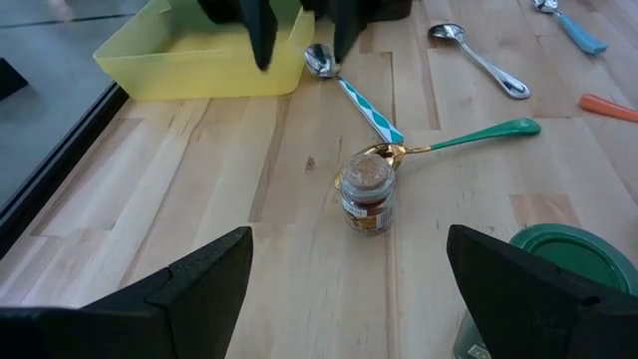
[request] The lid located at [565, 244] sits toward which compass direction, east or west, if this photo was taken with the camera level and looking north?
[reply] east
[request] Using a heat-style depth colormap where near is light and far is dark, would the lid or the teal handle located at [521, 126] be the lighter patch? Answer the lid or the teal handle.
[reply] the lid
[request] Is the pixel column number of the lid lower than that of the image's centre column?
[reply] no
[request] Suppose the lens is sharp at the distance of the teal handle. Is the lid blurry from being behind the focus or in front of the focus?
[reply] in front of the focus
